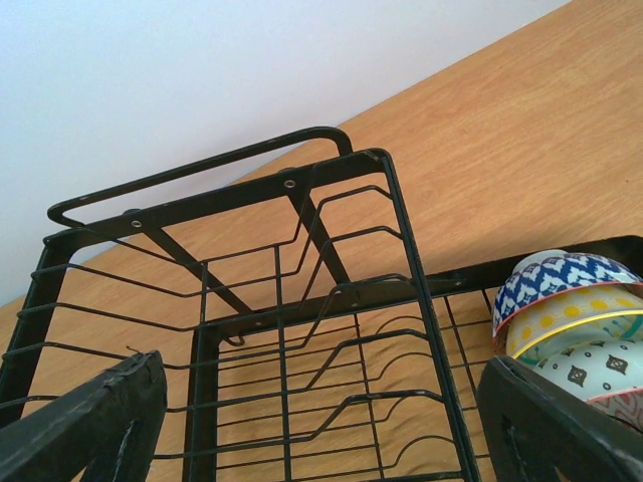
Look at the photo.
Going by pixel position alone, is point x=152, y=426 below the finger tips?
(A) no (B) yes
(B) yes
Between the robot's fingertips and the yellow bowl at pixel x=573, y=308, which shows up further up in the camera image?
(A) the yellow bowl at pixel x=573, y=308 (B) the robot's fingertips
(A) the yellow bowl at pixel x=573, y=308
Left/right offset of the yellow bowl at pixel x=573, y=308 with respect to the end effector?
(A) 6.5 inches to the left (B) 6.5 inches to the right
(B) 6.5 inches to the right
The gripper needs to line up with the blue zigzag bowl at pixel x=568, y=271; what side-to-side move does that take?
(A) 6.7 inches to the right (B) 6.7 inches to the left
(A) 6.7 inches to the right
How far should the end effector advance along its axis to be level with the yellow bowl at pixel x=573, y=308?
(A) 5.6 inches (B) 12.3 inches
(A) 5.6 inches
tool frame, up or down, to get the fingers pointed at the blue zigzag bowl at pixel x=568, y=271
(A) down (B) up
(A) down
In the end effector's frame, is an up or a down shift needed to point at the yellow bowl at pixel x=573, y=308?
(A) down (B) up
(A) down
